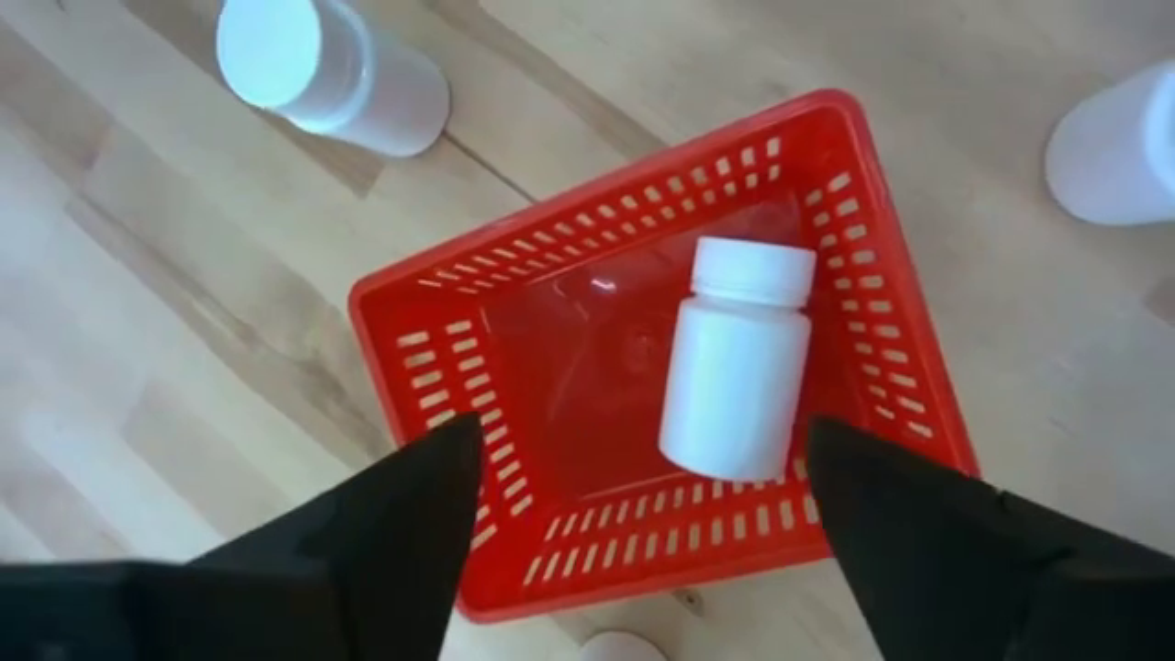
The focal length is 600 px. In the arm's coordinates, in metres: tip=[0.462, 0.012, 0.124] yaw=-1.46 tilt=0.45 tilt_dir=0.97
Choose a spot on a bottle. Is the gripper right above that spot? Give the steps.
Bottle: at (744, 327)
Going straight down, the gripper lands at: (707, 387)
Gap right in the picture: about 0.010 m
Gap up in the picture: about 0.018 m
Picture right, in the arm's axes = (cos(yaw), sin(yaw)) = (cos(-1.46), sin(-1.46)) = (0.111, -0.994)
Picture up, in the arm's axes = (-sin(yaw), cos(yaw)) = (0.994, 0.111)
Move = gap right * picture right + gap up * picture up = 0.010 * (0.111, -0.994) + 0.018 * (0.994, 0.111) = (0.019, -0.008) m
Target = tip + move = (0.462, 0.012) + (0.019, -0.008) = (0.481, 0.004) m
Distance to move = sqrt(0.019^2 + (-0.008)^2) = 0.021 m
Lined up (within 0.02 m)? 0.021 >= 0.02, so no
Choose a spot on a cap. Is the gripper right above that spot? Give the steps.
Cap: at (753, 272)
Going straight down, the gripper lands at: (707, 387)
Gap right in the picture: about 0.013 m
Gap up in the picture: about 0.034 m
Picture right, in the arm's axes = (cos(yaw), sin(yaw)) = (cos(-1.46), sin(-1.46)) = (0.111, -0.994)
Picture up, in the arm's axes = (-sin(yaw), cos(yaw)) = (0.994, 0.111)
Move = gap right * picture right + gap up * picture up = 0.013 * (0.111, -0.994) + 0.034 * (0.994, 0.111) = (0.035, -0.009) m
Target = tip + move = (0.462, 0.012) + (0.035, -0.009) = (0.497, 0.003) m
Distance to move = sqrt(0.035^2 + (-0.009)^2) = 0.036 m
Lined up (within 0.02 m)? 0.036 >= 0.02, so no
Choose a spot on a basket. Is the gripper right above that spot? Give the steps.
Basket: at (516, 322)
Going straight down, the gripper lands at: (707, 387)
Gap right in the picture: about -0.078 m
Gap up in the picture: about 0.018 m
Picture right, in the arm's axes = (cos(yaw), sin(yaw)) = (cos(-1.46), sin(-1.46)) = (0.111, -0.994)
Picture up, in the arm's axes = (-sin(yaw), cos(yaw)) = (0.994, 0.111)
Move = gap right * picture right + gap up * picture up = -0.078 * (0.111, -0.994) + 0.018 * (0.994, 0.111) = (0.009, 0.080) m
Target = tip + move = (0.462, 0.012) + (0.009, 0.080) = (0.471, 0.092) m
Distance to move = sqrt(0.009^2 + 0.080^2) = 0.081 m
Lined up (within 0.02 m)? 0.081 >= 0.02, so no
